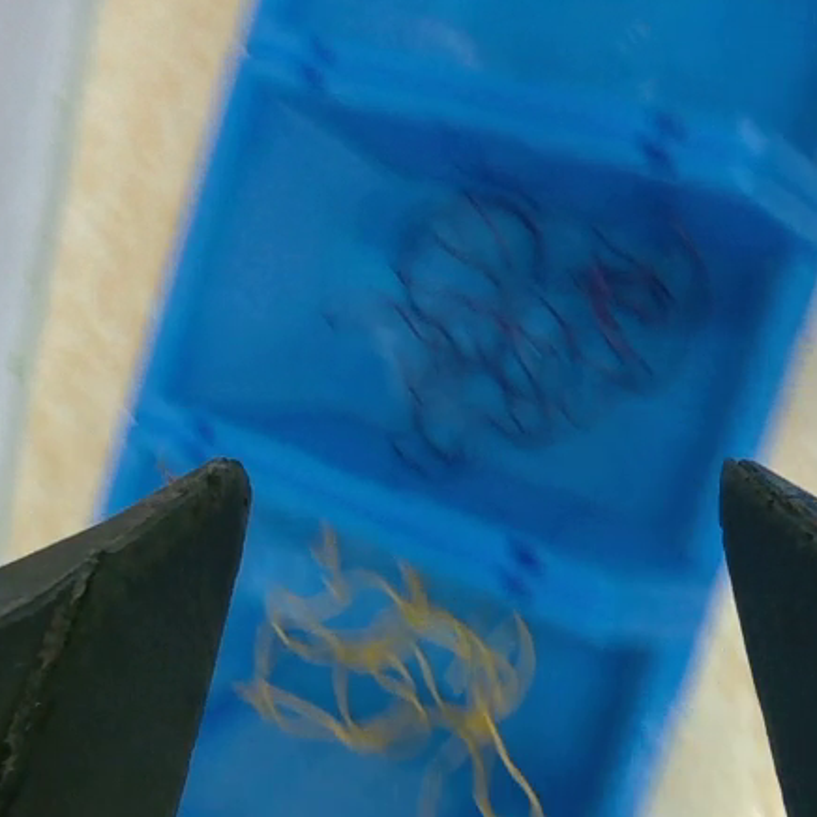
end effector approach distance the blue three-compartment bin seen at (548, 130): 163 mm.
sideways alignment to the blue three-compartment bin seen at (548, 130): Right: 22 mm.
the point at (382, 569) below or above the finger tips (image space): Below.
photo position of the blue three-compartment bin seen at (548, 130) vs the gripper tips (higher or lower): Higher.
